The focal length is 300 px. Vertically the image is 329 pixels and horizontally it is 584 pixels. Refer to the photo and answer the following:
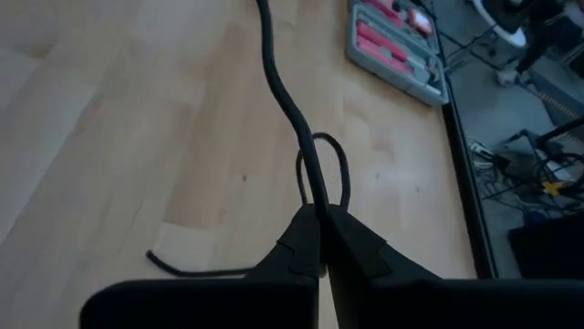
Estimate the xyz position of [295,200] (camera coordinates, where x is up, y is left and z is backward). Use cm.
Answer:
(-3.4, -0.1, -30.1)

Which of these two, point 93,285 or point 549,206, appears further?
point 549,206

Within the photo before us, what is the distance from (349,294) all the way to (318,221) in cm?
2.4

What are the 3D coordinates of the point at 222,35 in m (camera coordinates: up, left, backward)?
(0.155, 0.086, -0.351)

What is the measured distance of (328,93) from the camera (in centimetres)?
39.6

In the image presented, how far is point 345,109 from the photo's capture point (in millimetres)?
399

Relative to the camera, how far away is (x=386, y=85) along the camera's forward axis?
0.471 metres

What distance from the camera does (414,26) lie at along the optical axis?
1.873 ft

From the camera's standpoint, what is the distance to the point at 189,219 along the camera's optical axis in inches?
9.64

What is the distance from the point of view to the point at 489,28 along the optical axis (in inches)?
56.98

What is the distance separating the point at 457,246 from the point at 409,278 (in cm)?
39.5

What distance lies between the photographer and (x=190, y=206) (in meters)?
0.250

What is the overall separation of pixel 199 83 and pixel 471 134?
7.862ft

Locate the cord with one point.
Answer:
[315, 175]

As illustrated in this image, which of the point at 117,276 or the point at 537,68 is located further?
the point at 537,68

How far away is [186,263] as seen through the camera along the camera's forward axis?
0.230m

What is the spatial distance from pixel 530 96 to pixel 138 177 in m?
4.050

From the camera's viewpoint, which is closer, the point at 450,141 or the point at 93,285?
the point at 93,285
